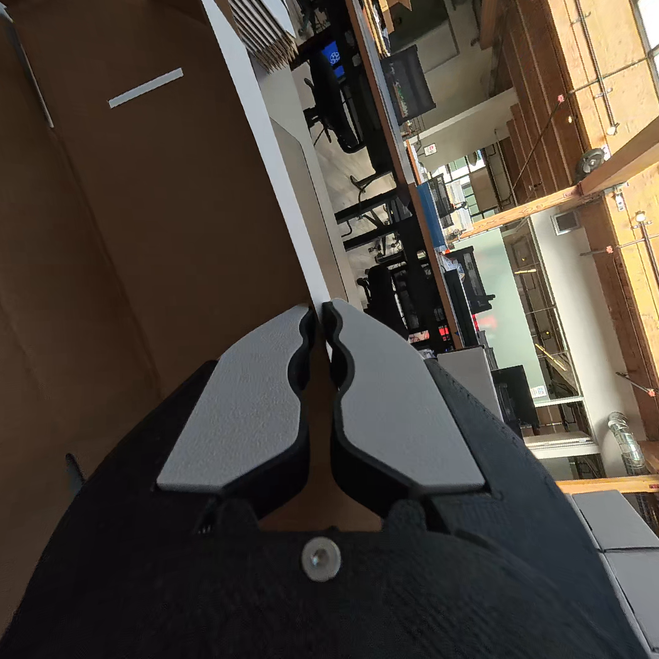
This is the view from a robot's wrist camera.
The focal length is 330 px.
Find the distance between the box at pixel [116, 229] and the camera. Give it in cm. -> Around 16.1 cm.
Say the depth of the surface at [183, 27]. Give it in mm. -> Around 134 mm.
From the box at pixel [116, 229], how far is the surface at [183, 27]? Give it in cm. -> Around 9.1 cm.
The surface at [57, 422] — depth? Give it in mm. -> Around 133 mm.
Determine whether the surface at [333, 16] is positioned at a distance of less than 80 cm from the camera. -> No.
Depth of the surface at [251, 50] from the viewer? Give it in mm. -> Around 406 mm.
